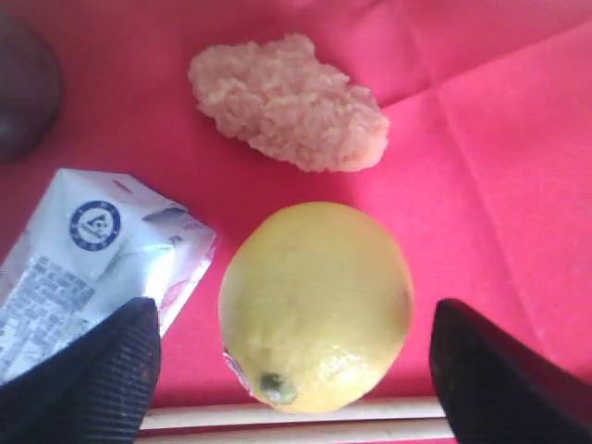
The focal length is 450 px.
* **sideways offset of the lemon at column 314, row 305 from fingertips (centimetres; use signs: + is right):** 0.3
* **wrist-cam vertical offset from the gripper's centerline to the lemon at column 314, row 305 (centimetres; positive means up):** 1.1
